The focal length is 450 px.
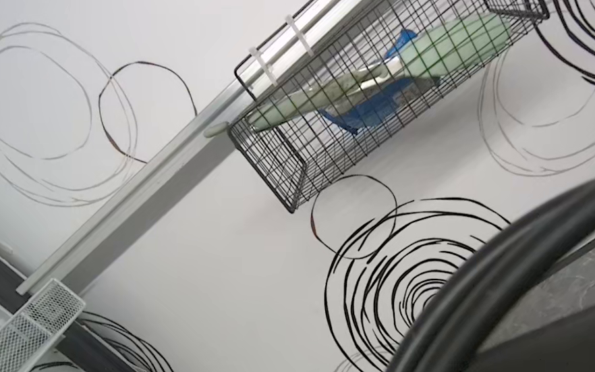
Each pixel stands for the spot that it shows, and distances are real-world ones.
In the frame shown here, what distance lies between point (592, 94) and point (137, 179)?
565 mm

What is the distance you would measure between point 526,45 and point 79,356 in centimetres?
71.1

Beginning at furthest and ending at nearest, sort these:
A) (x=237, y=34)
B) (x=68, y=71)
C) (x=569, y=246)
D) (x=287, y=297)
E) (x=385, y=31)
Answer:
(x=287, y=297) → (x=68, y=71) → (x=237, y=34) → (x=385, y=31) → (x=569, y=246)

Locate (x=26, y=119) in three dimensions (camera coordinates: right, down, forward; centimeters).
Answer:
(-32.2, -6.9, 62.5)

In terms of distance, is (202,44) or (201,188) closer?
(202,44)

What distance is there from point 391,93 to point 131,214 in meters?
0.359

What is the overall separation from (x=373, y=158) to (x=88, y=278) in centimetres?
44.2

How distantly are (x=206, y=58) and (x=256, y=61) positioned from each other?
2.97 inches

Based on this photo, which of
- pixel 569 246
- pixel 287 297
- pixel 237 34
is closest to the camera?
pixel 569 246

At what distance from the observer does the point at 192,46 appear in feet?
1.878

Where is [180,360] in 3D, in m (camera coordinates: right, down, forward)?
(-0.183, 0.263, 0.729)

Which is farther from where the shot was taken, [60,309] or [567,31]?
[60,309]

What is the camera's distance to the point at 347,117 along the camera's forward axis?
471 mm

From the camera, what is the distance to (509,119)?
21.80 inches

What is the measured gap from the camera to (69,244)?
627mm

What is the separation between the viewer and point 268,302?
2.219ft

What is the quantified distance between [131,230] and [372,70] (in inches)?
17.03

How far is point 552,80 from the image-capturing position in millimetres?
533

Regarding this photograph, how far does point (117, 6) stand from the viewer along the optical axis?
569 mm

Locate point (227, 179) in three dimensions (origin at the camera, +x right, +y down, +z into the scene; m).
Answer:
(-0.088, -0.003, 0.625)

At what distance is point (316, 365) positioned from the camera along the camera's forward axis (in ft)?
2.279

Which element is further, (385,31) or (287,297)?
(287,297)

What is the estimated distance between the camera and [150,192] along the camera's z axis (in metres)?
0.591
